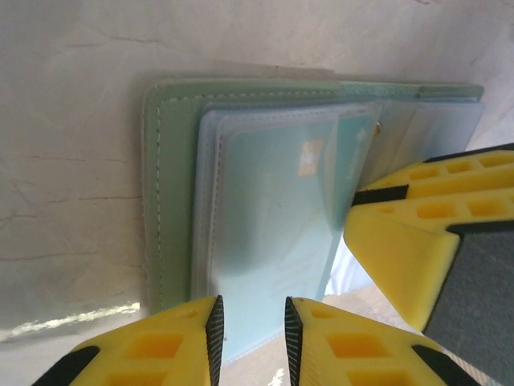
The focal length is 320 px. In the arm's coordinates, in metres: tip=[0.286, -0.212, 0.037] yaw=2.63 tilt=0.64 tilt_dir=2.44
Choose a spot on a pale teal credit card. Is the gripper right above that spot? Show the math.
Pale teal credit card: pixel (273, 225)
Spot straight below the gripper: (232, 287)
Offset right in the picture ~ 0.015 m
Offset up in the picture ~ 0.018 m
Picture right, in the arm's axes = (cos(yaw), sin(yaw)) = (cos(2.63), sin(2.63)) = (-0.872, 0.490)
Picture up, in the arm's axes = (-sin(yaw), cos(yaw)) = (-0.490, -0.872)
Move = offset right * picture right + offset up * picture up = 0.015 * (-0.872, 0.490) + 0.018 * (-0.490, -0.872) = (-0.022, -0.008) m
Target = tip + move = (0.286, -0.212) + (-0.022, -0.008) = (0.264, -0.220) m
Distance to move = sqrt((-0.022)**2 + (-0.008)**2) = 0.023 m
Lined up (within 0.02 m)? 0.023 >= 0.02, so no
